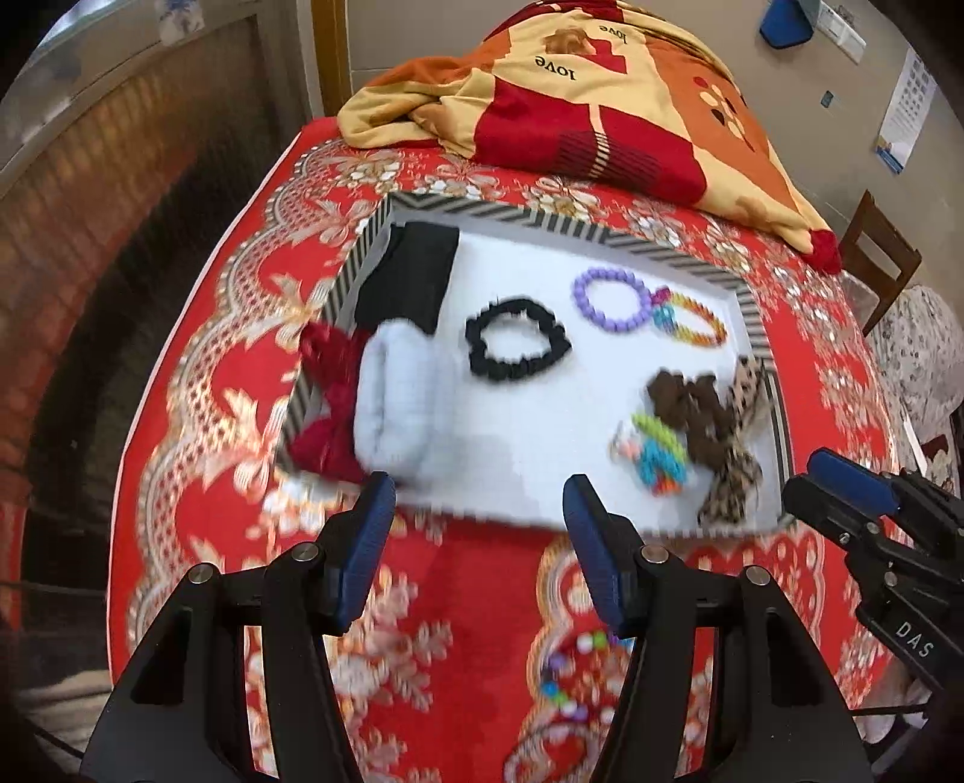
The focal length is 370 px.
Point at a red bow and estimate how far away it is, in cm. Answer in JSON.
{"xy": [323, 450], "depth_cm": 17.8}
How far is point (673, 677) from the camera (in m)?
0.04
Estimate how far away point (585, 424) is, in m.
0.23
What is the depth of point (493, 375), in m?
0.23
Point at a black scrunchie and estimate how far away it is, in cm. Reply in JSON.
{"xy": [483, 365], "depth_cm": 22.5}
